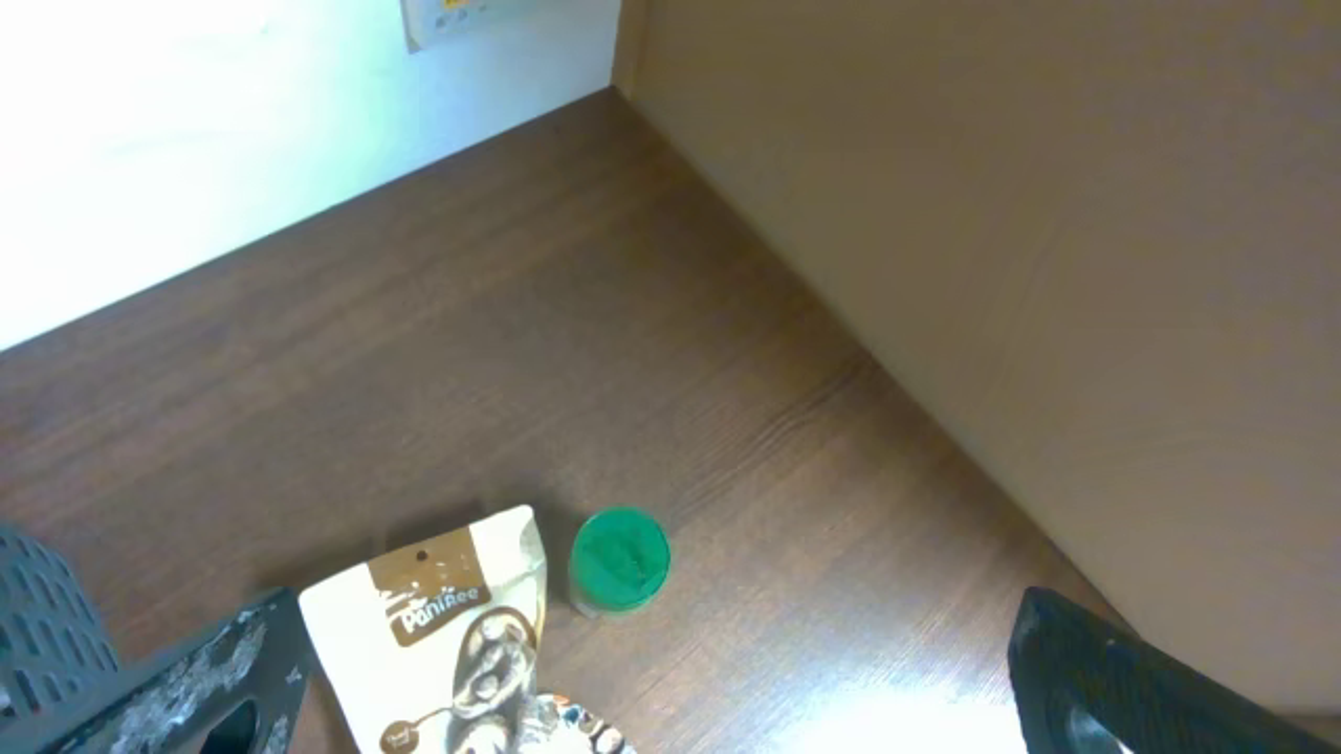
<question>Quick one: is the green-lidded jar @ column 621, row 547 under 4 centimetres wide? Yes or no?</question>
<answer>no</answer>
